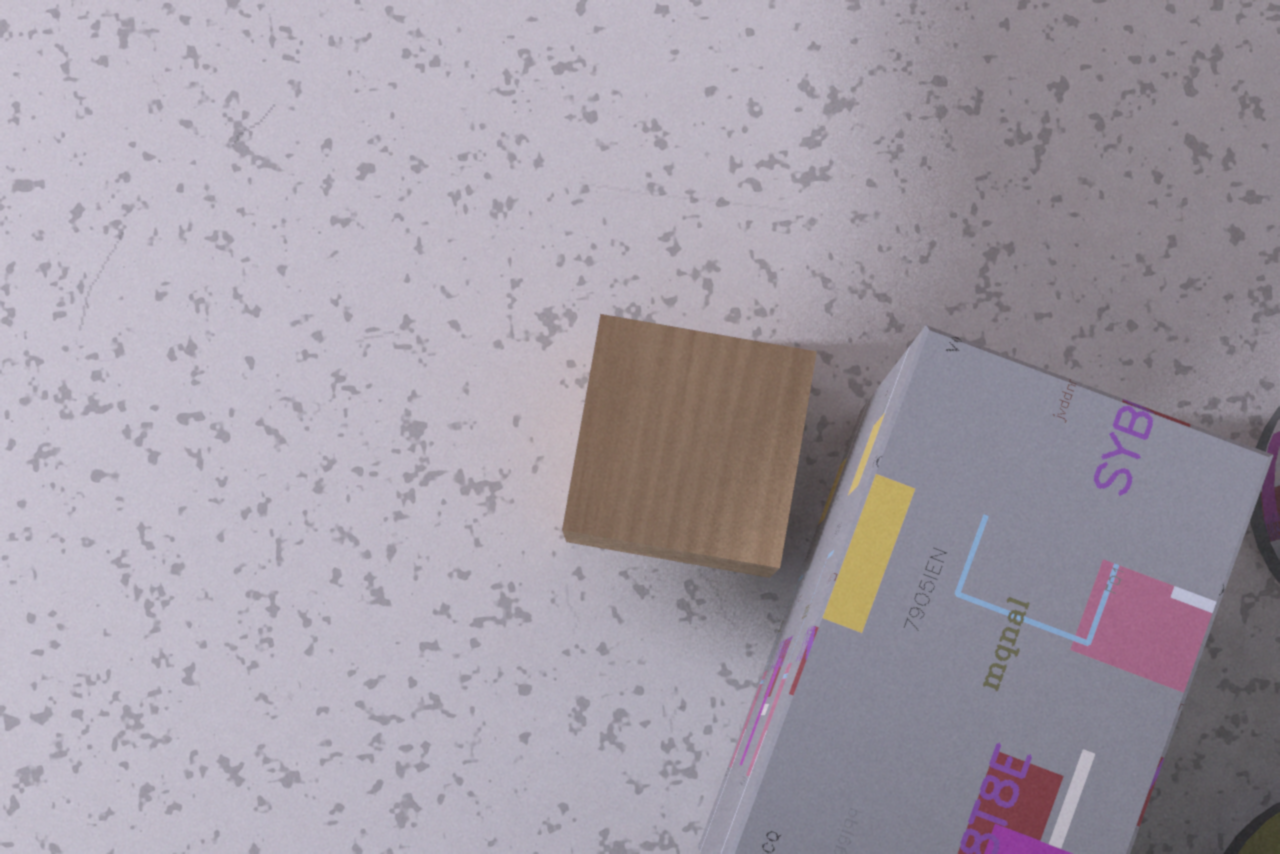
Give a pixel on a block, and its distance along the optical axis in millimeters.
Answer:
(688, 446), 646 millimeters

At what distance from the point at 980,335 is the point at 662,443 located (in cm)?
9.1

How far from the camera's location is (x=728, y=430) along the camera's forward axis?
647mm

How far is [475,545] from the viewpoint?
0.69m

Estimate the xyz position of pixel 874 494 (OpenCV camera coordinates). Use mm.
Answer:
(41, 12, 538)

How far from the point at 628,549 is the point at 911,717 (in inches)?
5.93

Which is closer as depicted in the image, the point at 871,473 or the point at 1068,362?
the point at 871,473

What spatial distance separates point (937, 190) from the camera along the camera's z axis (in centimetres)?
69.9

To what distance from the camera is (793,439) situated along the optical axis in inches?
25.46

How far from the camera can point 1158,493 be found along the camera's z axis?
539 millimetres

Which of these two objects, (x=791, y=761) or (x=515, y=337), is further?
(x=515, y=337)

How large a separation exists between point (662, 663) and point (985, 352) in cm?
17.1

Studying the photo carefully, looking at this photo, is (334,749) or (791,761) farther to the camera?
(334,749)

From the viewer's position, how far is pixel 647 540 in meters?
0.64

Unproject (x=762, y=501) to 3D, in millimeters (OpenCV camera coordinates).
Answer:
(26, 16, 645)

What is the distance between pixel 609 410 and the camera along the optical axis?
647 millimetres

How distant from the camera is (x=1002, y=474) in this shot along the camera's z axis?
1.768ft

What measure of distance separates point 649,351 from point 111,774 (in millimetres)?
156
